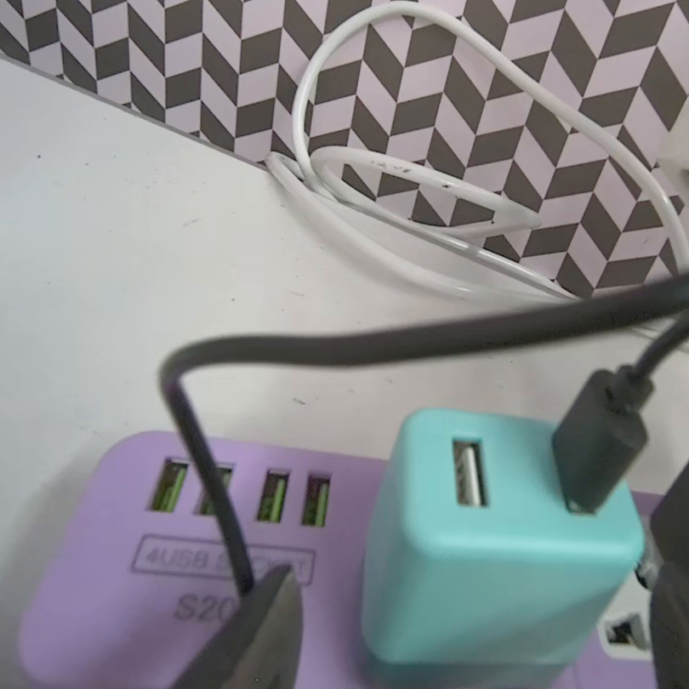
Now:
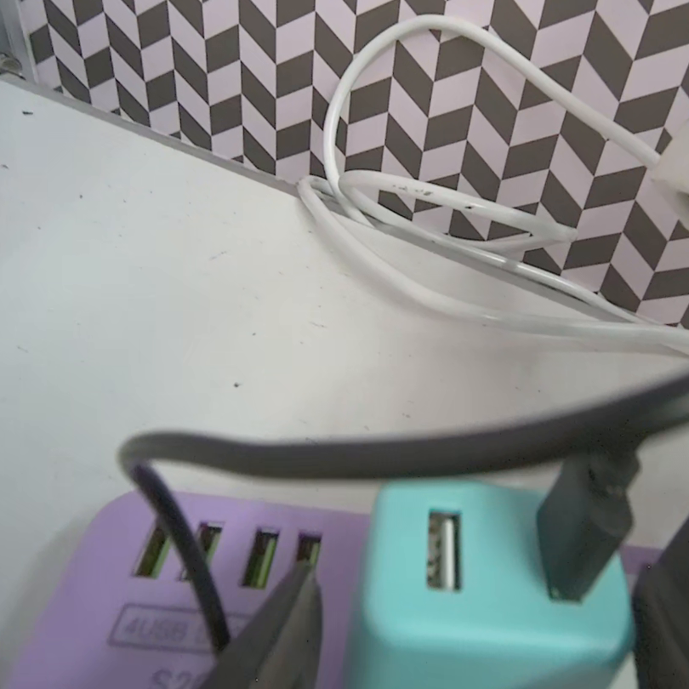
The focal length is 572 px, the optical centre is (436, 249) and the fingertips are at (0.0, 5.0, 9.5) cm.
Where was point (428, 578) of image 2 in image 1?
[457, 496]
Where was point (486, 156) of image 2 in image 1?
[452, 144]
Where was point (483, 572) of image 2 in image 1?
[506, 491]
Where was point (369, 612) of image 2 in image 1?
[407, 526]
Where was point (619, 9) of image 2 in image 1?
[586, 10]
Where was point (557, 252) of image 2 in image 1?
[517, 239]
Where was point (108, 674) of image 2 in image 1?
[133, 598]
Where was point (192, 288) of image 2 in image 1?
[166, 253]
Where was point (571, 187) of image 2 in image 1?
[533, 177]
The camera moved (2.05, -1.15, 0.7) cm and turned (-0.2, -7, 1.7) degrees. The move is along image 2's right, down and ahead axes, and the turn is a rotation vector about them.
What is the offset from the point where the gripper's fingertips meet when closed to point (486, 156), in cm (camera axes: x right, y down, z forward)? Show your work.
Same point in image 1: (452, 144)
Lens distortion: small
With the camera's turn undone = (452, 144) rotated by (0.2, 7, -1.7) degrees = (519, 139)
Parallax in x = 519 - 486 = 33 px
Pixels from centre = 519 - 436 = 83 px
Depth = (focal length × move right - pixels from centre × move ahead) / parallax = (572 × 2.05 - 83 × 0.7) / 33 = (1172.6 - 58.1) / 33 = 1114.5 / 33 = 33.8 cm
Right of the camera ≈ 2.9 cm
Down from the camera ≈ -5.1 cm
From the fingertips = (right, down, depth) - fingertips = (2.9, -5.1, 33.8) - (0.0, 5.0, 9.5) = (2.9, -10.1, 24.3) cm
Between the fingers? no
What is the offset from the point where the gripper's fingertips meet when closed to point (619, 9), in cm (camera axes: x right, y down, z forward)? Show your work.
Same point in image 1: (586, 10)
Lens distortion: small
With the camera's turn undone = (586, 10) rotated by (0.2, 7, -1.7) degrees = (656, -8)
Parallax in x = 656 - 619 = 37 px
Pixels from centre = 656 - 436 = 220 px
Depth = (focal length × move right - pixels from centre × move ahead) / parallax = (572 × 2.05 - 220 × 0.7) / 37 = (1172.6 - 154) / 37 = 1018.6 / 37 = 27.5 cm
Right of the camera ≈ 8.8 cm
Down from the camera ≈ -10.9 cm
From the fingertips = (right, down, depth) - fingertips = (8.8, -10.9, 27.5) - (0.0, 5.0, 9.5) = (8.8, -15.9, 18.0) cm
Between the fingers? no
